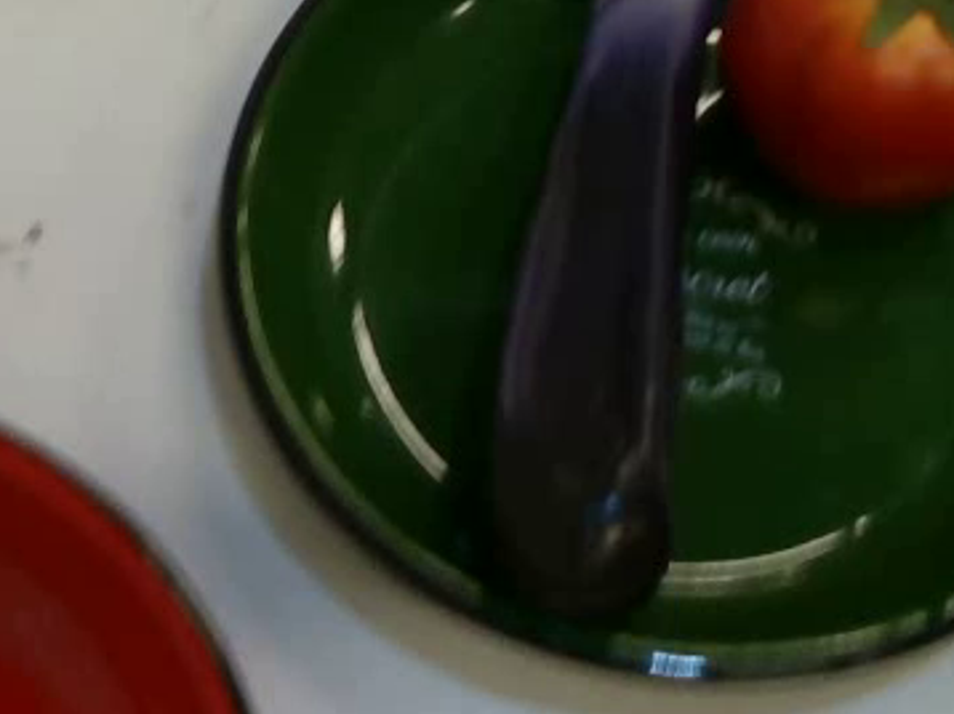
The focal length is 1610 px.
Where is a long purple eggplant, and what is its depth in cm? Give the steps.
Location: (595, 323)
Opposite edges: (525, 255), (681, 268)
Span in pixels = √((681 - 525)² + (268 - 255)²) = 157 px
Physical span ≈ 3.6 cm
Distance = focal length × physical span / span in pixels = 1610 × 3.6 / 157 = 36.9 cm
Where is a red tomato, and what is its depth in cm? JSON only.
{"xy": [891, 35], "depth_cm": 36.4}
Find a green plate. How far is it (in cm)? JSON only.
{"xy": [915, 387], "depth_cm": 39.8}
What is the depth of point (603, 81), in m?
0.396
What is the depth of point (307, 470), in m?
0.365
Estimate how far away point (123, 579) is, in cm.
35.4
